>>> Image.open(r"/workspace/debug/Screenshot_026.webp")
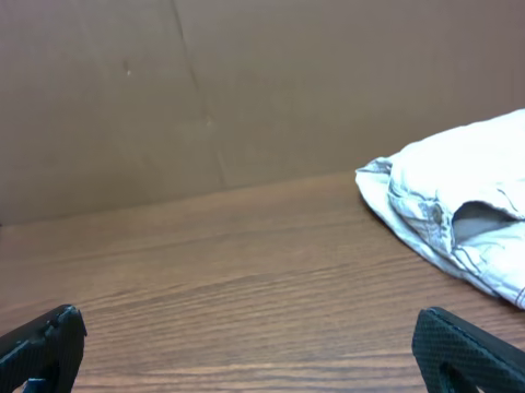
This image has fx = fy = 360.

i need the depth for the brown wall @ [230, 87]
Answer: 55.9cm
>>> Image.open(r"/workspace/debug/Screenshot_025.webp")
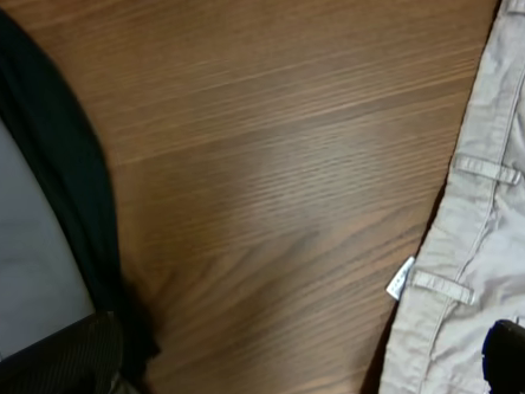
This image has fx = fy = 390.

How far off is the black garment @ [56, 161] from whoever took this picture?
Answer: 28.7cm
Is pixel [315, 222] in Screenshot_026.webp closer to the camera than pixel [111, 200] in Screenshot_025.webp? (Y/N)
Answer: N
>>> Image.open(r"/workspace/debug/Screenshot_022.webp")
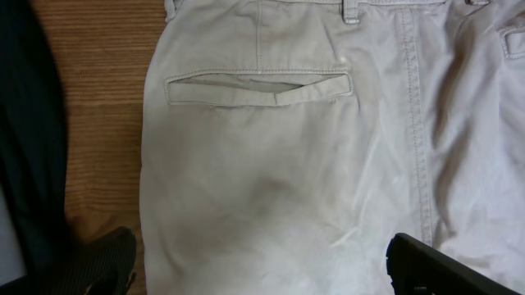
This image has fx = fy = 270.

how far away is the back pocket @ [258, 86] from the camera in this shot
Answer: 22.5cm
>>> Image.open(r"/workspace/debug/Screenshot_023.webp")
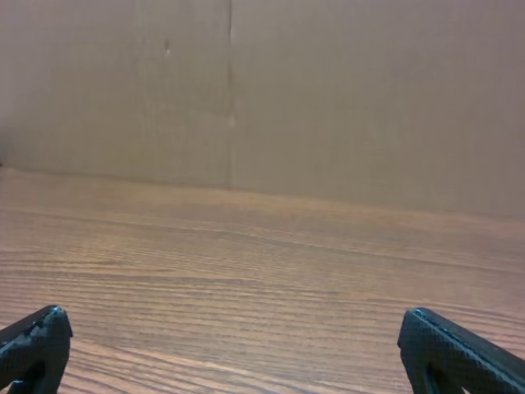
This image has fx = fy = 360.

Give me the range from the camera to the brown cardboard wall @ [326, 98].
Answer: 56.0cm
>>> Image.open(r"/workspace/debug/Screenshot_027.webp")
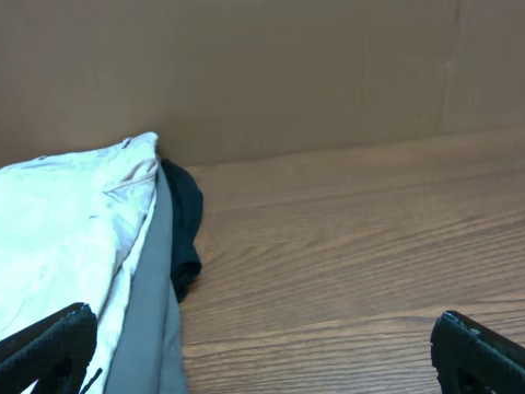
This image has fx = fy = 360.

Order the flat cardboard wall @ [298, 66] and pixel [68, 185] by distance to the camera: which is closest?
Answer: Pixel [68, 185]
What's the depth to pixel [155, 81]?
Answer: 53.9cm
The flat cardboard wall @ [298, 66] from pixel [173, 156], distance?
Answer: 25.3cm
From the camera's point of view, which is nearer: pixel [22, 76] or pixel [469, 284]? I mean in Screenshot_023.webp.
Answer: Pixel [469, 284]
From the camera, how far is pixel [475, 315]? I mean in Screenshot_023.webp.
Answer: 38.8cm
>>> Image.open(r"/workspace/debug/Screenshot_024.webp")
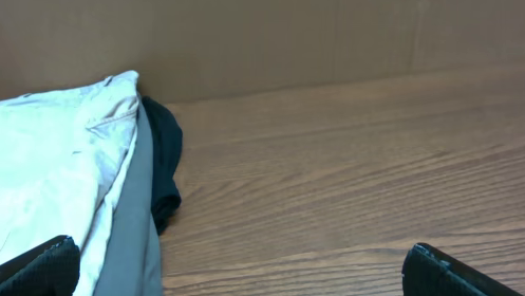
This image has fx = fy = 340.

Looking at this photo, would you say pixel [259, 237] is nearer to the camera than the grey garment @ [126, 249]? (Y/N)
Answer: N
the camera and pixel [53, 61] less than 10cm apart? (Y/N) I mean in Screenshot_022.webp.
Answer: N
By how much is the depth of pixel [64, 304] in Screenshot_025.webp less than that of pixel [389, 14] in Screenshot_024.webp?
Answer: 30.5cm
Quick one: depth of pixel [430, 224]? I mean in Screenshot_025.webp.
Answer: 31.6cm
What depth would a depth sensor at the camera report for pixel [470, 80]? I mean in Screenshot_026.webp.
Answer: 54.9cm
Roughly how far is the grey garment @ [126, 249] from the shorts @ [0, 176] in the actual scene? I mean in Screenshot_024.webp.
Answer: 18.7cm
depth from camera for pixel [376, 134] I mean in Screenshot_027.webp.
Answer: 62.2cm
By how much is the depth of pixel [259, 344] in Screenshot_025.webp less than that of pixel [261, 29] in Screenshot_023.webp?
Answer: 21.0cm
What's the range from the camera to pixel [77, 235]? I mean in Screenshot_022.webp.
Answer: 22.3cm
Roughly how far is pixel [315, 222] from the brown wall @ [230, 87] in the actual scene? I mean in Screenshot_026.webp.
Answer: 25.2cm
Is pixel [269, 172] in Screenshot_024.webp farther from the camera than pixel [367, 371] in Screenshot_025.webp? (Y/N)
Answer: Y
